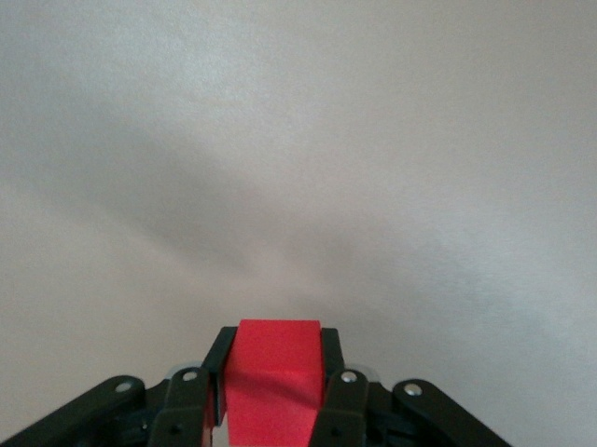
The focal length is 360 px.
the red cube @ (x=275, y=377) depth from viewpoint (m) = 0.127
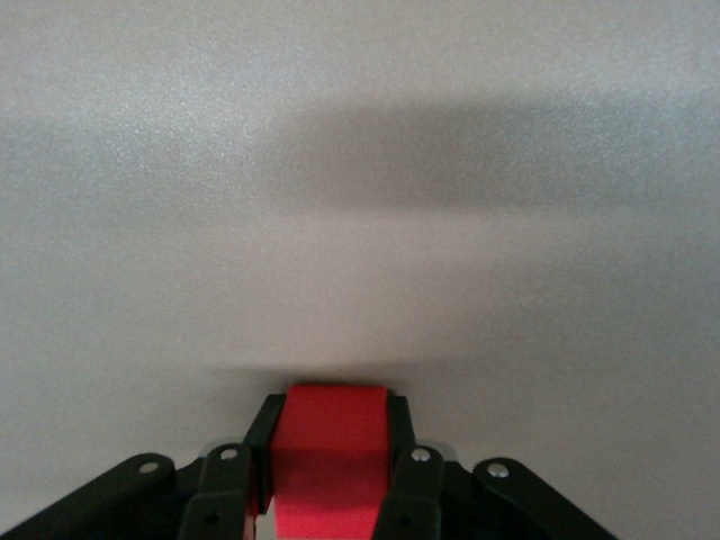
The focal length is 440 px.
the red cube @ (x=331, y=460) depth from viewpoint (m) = 0.128
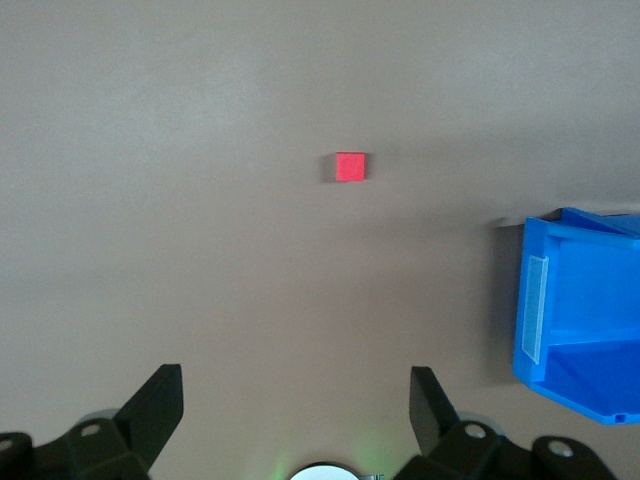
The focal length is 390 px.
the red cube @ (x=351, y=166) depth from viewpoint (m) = 0.494
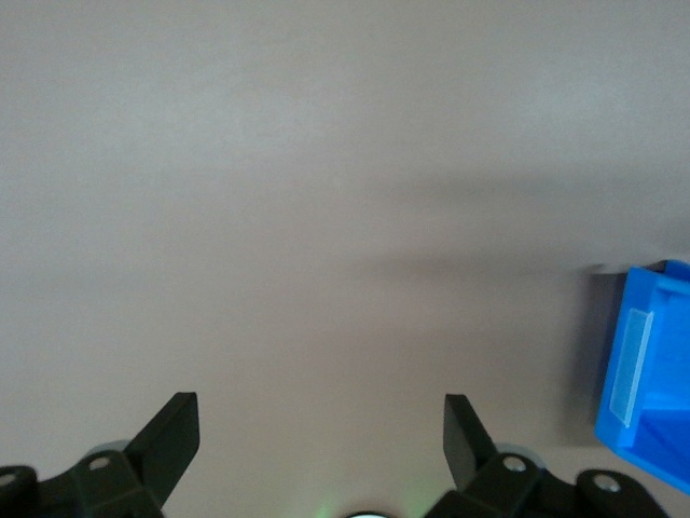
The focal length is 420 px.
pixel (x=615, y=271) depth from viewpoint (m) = 0.529
